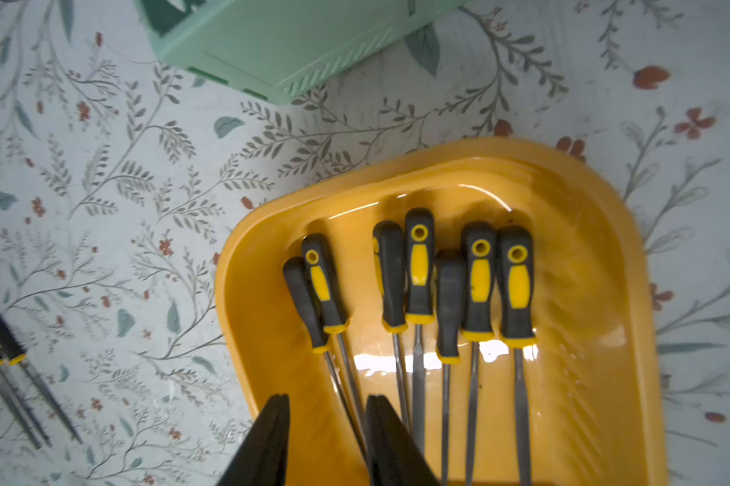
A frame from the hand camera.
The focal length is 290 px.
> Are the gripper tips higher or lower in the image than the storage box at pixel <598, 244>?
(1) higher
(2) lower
(2) lower
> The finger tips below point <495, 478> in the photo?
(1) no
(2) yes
(1) no
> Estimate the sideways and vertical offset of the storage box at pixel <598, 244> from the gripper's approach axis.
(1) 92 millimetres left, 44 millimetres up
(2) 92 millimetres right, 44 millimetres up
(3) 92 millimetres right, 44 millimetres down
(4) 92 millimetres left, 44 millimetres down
(2) 92 millimetres right, 44 millimetres up
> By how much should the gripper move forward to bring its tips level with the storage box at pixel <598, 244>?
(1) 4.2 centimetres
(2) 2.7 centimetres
(2) 2.7 centimetres
